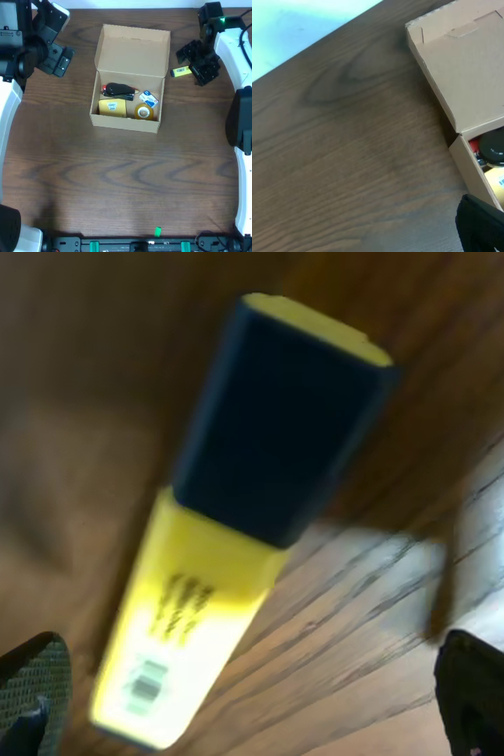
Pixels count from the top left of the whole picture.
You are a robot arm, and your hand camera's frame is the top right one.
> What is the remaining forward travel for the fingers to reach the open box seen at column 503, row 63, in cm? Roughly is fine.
19 centimetres
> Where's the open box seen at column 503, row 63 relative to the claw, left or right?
right
